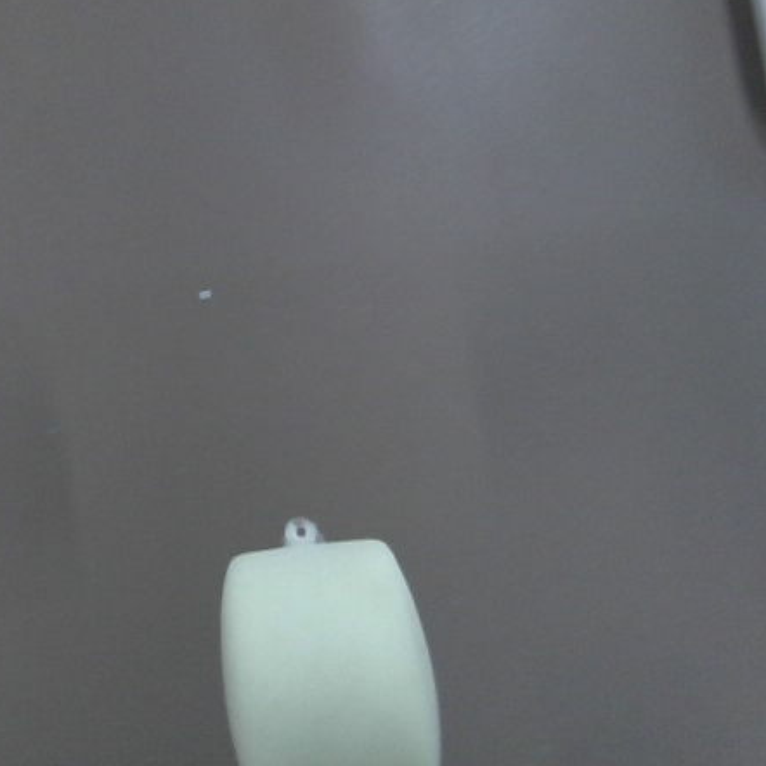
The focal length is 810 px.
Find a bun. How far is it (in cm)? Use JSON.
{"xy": [331, 664], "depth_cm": 12.2}
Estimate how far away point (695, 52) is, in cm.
32.4
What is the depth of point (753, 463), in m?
0.301
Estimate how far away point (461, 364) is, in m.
0.299
